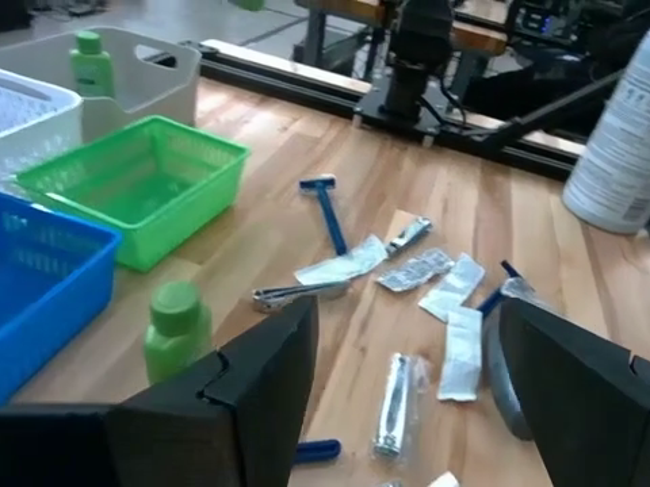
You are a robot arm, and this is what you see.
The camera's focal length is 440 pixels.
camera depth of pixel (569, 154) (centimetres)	63.1
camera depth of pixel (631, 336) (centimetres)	37.1
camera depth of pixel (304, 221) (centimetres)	44.8
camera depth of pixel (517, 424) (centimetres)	27.5
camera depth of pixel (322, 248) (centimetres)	41.5
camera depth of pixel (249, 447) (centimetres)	6.5
